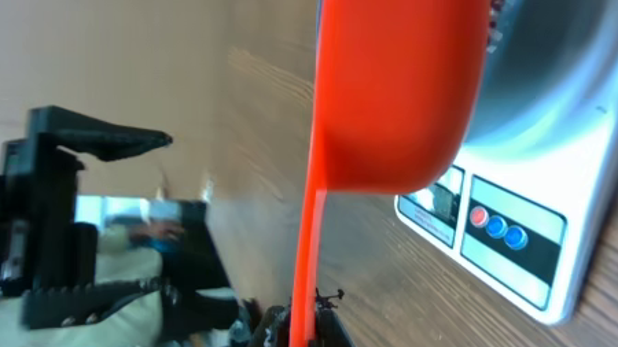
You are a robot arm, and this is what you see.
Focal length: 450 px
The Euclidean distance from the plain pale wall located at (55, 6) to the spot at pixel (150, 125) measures 285 millimeters.
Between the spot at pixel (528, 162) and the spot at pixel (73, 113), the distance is 279 millimeters.
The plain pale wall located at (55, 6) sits 795 millimeters from the camera.
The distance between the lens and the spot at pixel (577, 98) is 199 millimeters.
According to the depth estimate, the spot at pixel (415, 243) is 353 millimeters from the camera.
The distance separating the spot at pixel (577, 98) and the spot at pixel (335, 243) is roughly 312 millimeters.
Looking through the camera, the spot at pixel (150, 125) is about 969 millimeters away.
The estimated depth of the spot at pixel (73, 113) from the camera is 293 millimeters.
